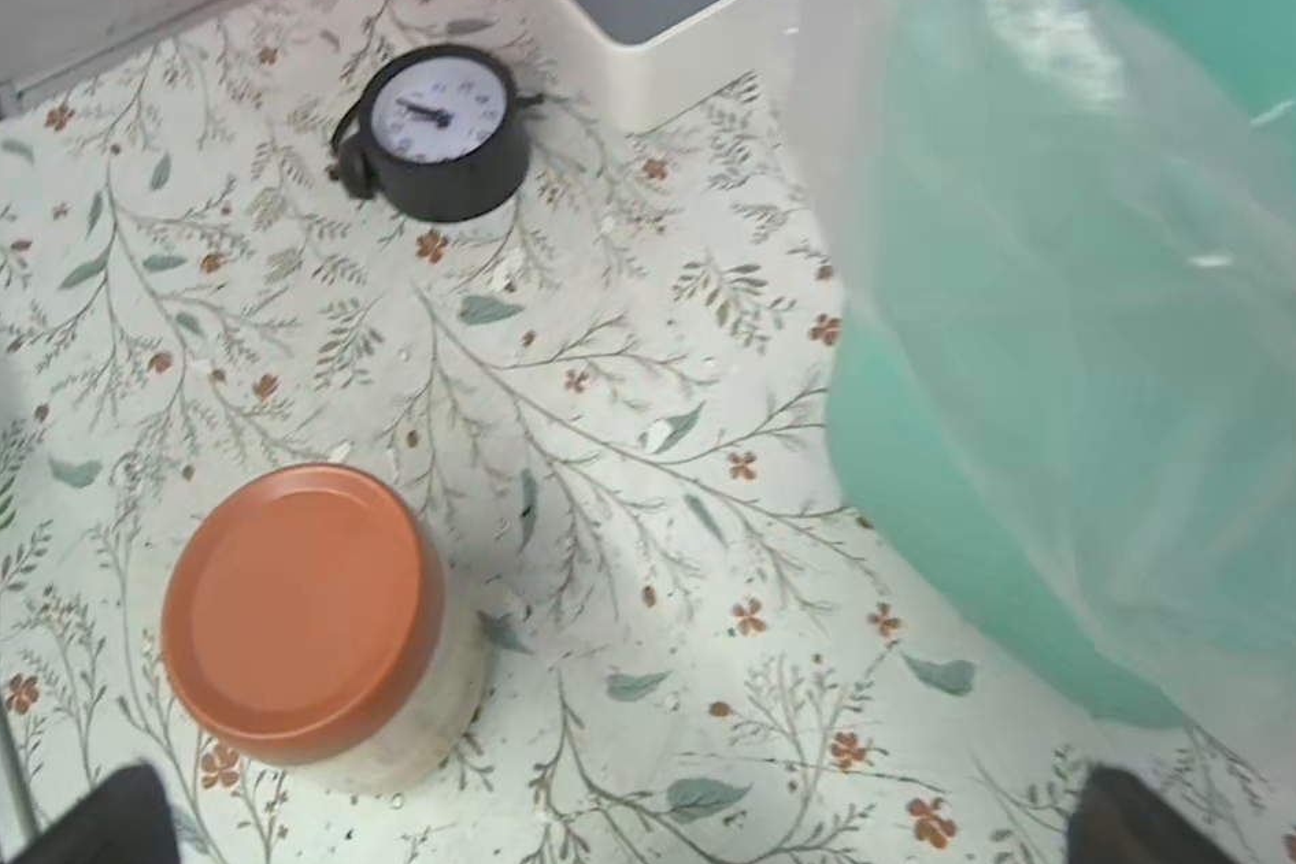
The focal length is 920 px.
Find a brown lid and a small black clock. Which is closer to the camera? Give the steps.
Brown lid: pixel (300, 619), depth ~ 28.0 cm
Small black clock: pixel (429, 140), depth ~ 47.7 cm
Compare the depths: 28.0 < 47.7
Closer: brown lid
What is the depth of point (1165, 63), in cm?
15.3
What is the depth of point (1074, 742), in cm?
35.1
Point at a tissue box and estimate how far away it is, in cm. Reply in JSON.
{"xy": [648, 43], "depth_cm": 47.6}
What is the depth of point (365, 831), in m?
0.347
